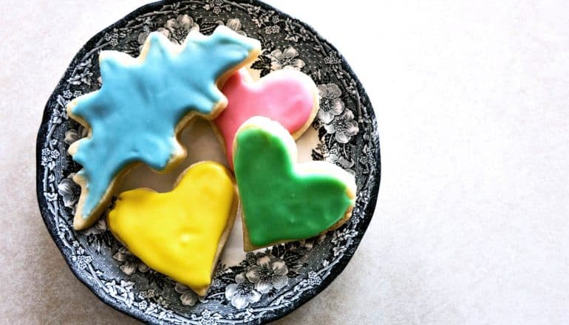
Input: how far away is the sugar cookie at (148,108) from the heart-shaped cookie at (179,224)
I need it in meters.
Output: 0.060
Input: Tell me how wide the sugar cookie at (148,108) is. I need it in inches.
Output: 2.6
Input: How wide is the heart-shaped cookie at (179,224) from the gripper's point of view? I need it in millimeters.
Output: 60
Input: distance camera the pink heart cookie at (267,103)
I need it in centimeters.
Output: 41.2
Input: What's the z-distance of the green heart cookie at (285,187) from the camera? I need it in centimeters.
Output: 40.5
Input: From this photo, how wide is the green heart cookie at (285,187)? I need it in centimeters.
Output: 6.4
